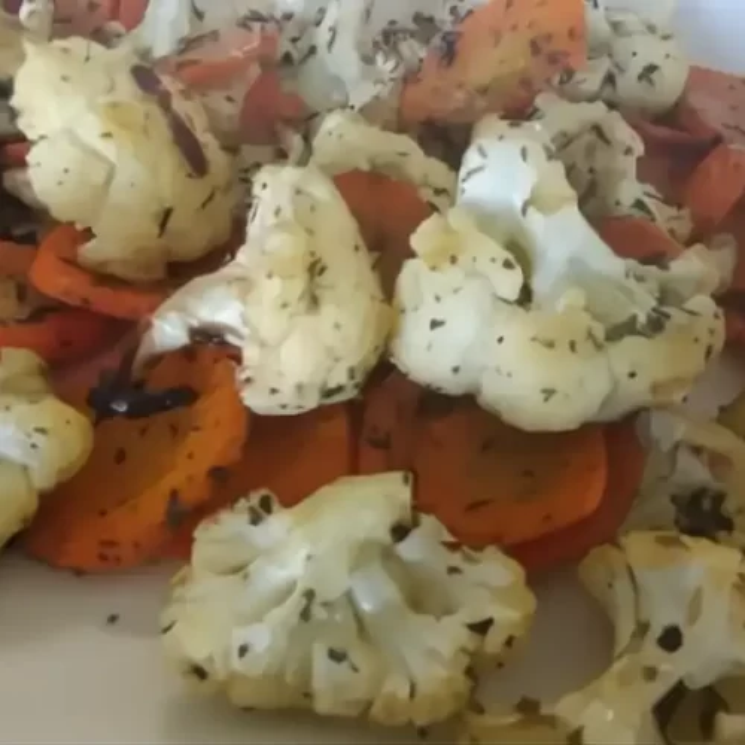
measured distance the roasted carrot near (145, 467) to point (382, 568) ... 43 mm
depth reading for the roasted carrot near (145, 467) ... 314 mm
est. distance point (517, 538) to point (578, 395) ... 21 mm
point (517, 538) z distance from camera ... 306 mm
